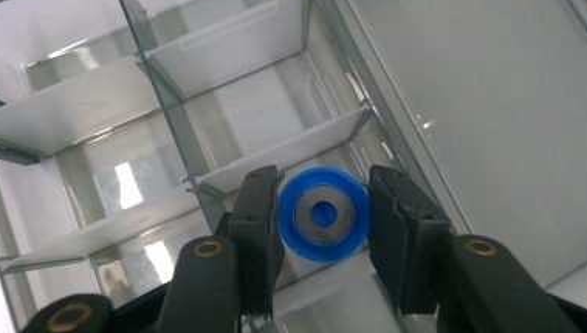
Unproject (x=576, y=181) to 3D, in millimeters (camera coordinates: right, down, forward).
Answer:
(125, 7, 147)

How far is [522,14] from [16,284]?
0.235 meters

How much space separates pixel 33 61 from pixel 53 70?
10 millimetres

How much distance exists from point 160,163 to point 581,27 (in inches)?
8.16

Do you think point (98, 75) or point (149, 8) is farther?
point (149, 8)

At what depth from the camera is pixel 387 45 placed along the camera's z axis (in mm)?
158

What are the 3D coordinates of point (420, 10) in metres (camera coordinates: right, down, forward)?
(0.061, -0.075, 0.162)

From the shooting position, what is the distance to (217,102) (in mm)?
156

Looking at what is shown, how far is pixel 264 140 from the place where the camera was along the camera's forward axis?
15.4 cm

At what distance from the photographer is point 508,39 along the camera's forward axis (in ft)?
0.529

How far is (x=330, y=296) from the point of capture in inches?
5.56

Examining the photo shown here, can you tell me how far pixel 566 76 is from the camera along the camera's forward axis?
0.514ft

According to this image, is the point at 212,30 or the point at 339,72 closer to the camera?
the point at 212,30

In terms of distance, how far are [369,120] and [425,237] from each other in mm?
91

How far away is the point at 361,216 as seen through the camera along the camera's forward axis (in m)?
0.095

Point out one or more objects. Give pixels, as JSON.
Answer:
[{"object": "blue ring", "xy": [322, 216]}]

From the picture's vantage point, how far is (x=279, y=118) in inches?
6.13

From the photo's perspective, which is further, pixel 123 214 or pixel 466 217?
pixel 466 217
